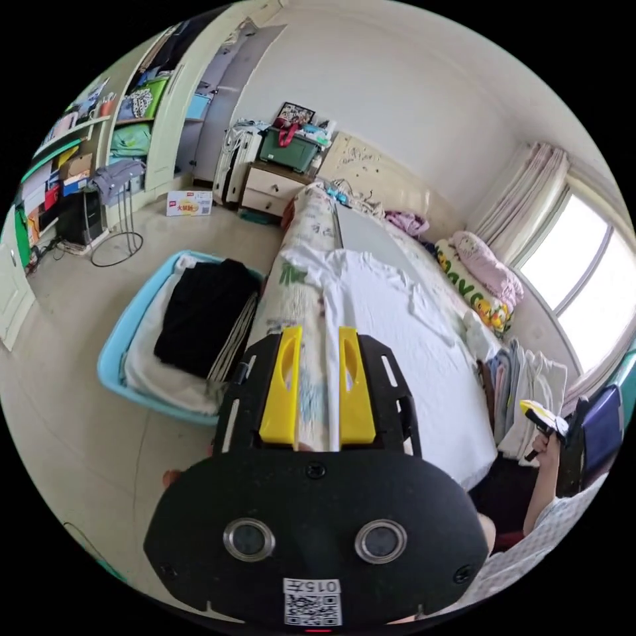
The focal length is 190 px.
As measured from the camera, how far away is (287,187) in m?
1.261

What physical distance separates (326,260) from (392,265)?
330mm

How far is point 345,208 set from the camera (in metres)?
1.147

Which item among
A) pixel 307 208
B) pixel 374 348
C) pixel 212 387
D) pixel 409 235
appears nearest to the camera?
pixel 374 348

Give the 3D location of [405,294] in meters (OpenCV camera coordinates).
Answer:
(0.280, -0.094, 0.567)

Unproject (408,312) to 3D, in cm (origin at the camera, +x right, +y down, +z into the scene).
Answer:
(25.2, -3.1, 49.7)

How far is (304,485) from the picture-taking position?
41 mm

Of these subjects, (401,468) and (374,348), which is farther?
(374,348)

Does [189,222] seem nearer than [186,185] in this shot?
Yes

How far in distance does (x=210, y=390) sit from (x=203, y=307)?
218 mm

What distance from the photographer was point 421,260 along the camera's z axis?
1171 mm

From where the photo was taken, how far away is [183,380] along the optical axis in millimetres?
371

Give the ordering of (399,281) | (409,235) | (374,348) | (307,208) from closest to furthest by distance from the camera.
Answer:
(374,348) → (399,281) → (307,208) → (409,235)

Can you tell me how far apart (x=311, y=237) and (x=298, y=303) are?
37.3 cm

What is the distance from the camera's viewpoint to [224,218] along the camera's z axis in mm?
1306

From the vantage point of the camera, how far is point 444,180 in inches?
58.68

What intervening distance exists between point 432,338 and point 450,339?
3.63 inches

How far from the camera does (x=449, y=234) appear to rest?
6.358 ft

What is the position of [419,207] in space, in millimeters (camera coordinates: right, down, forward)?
(1168, -1362, 1746)

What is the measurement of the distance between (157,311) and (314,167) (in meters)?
1.773

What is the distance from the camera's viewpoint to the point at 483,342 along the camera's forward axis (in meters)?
0.578

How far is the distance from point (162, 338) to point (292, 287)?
0.345 metres

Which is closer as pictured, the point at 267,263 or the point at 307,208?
the point at 307,208
